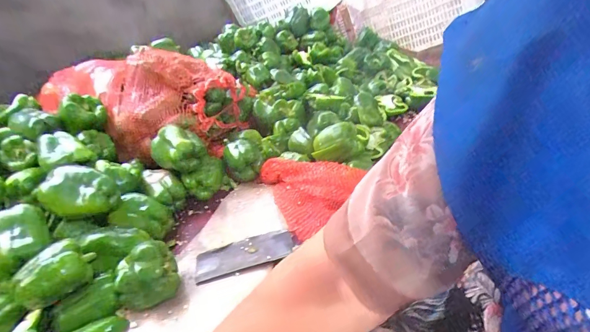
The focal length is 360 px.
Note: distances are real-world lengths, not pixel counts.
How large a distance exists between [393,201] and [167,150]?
1.904 feet

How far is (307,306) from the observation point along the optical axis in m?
0.28

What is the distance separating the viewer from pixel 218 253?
616 mm

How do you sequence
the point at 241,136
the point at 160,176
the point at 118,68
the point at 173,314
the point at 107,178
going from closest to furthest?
the point at 173,314
the point at 107,178
the point at 160,176
the point at 241,136
the point at 118,68

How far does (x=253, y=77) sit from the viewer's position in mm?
1145

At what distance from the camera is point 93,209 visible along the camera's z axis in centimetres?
62.5

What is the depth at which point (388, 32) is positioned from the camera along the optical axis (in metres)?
1.64

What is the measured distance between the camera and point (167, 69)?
90.6cm

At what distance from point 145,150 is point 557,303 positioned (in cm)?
84.6

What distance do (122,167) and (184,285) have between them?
12.38 inches

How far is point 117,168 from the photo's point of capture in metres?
0.72

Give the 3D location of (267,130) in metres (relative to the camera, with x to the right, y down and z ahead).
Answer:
(-0.072, -0.094, 0.945)

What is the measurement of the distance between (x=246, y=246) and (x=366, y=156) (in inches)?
13.84

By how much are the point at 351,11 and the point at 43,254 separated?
5.678 ft

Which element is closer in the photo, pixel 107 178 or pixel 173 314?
pixel 173 314

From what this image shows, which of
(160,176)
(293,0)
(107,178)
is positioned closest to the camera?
(107,178)

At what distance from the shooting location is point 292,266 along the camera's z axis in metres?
0.29

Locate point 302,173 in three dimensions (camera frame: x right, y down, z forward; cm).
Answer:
(1.4, 1.5, 70.3)

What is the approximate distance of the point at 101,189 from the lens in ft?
2.02

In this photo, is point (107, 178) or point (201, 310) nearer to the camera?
point (201, 310)

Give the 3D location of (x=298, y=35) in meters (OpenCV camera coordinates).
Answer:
(0.013, -0.515, 1.422)

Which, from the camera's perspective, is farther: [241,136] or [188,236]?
[241,136]
